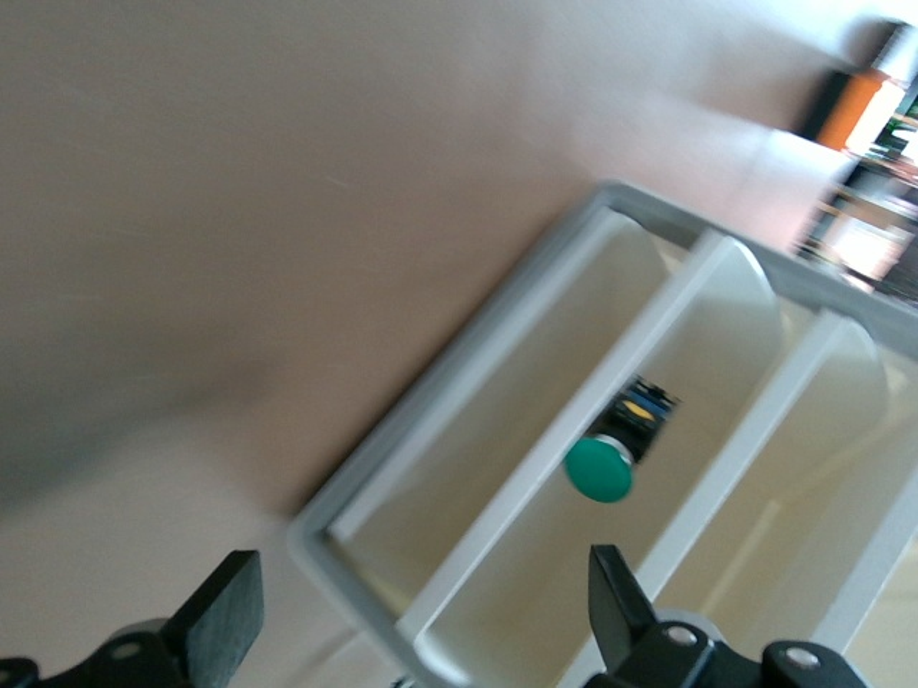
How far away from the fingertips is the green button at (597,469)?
15.3 cm.
